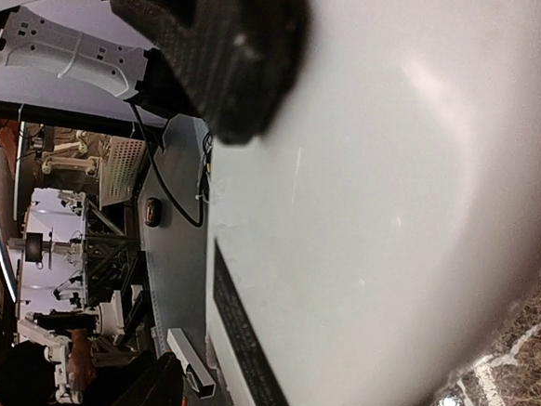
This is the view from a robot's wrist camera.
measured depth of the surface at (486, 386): 145 millimetres
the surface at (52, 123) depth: 597 millimetres
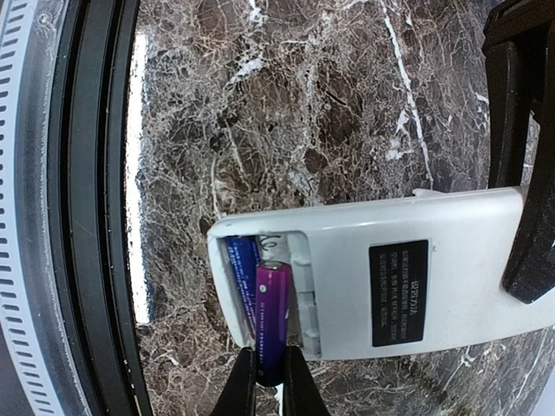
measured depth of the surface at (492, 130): 82 millimetres
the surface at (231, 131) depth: 188 millimetres
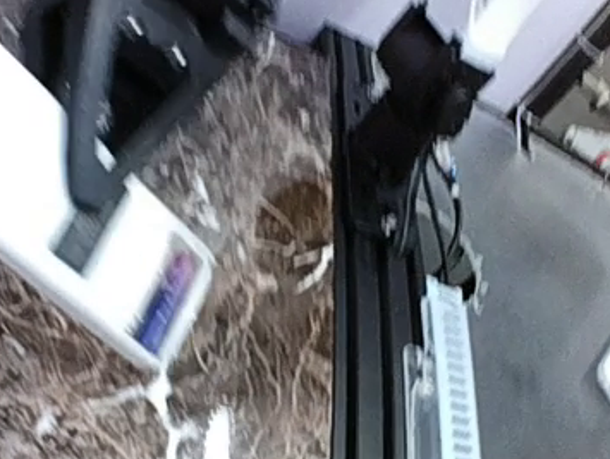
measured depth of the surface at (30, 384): 278 millimetres
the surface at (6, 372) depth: 275 millimetres
